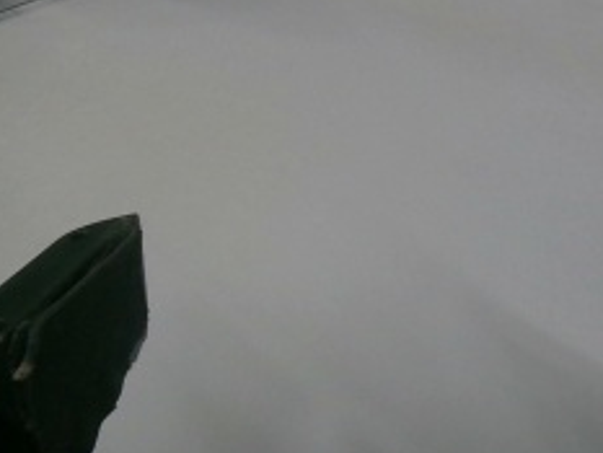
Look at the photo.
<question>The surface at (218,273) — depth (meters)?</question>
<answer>About 0.19 m from the camera.</answer>
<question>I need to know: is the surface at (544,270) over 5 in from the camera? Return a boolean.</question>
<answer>True</answer>
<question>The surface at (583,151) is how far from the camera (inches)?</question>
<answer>Roughly 9 in from the viewpoint.</answer>
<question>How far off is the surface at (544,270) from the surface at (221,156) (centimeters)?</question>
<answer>The distance is about 13 cm.</answer>
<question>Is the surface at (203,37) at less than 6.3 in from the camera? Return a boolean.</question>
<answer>False</answer>
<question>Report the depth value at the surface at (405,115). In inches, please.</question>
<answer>I'd say 10 in.</answer>
